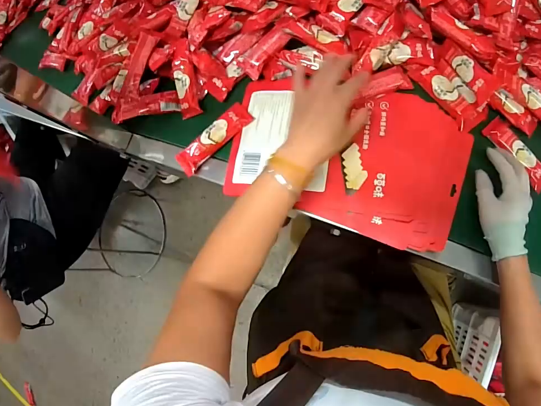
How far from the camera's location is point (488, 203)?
0.39 metres

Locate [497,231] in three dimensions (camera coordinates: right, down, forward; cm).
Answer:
(29.8, 3.3, 38.0)

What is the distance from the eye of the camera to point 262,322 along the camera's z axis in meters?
0.54

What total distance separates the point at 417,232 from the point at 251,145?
0.932 feet

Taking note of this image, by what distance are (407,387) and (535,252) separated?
1.178ft

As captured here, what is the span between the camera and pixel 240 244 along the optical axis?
383mm

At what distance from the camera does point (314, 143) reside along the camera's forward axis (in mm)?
408

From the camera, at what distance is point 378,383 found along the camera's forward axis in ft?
0.80

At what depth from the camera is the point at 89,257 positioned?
1365mm

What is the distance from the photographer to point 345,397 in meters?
0.23

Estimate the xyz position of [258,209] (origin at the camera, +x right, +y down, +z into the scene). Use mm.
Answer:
(-14, 8, 395)

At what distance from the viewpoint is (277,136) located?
1.744ft

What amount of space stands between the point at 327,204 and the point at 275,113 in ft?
0.55

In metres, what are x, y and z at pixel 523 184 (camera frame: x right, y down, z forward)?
(0.339, -0.033, 0.373)

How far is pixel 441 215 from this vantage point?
1.473 feet

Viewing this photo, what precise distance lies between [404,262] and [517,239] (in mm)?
228
